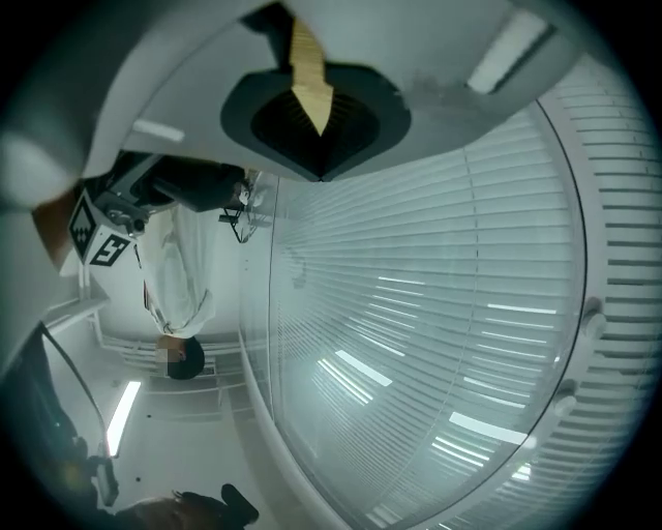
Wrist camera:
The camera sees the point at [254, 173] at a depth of 1.73m.
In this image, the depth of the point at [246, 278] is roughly 1.86m.
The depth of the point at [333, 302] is 0.45m.
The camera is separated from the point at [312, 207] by 0.58m.
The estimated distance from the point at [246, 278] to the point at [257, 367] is 1.07m.
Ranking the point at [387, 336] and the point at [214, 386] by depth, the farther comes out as the point at [214, 386].
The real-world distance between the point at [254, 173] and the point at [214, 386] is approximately 3.52m.
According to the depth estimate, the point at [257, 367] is 1.37m from the camera.
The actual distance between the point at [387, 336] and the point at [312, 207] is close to 0.50m.
